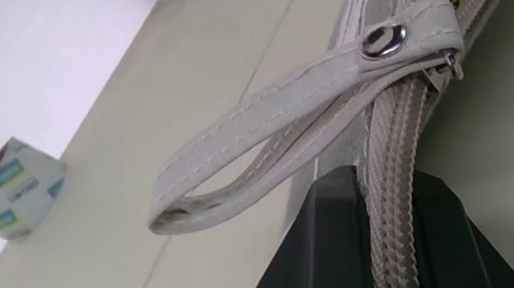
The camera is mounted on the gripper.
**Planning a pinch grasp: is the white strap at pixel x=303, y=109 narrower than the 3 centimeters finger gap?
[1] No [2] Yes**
2

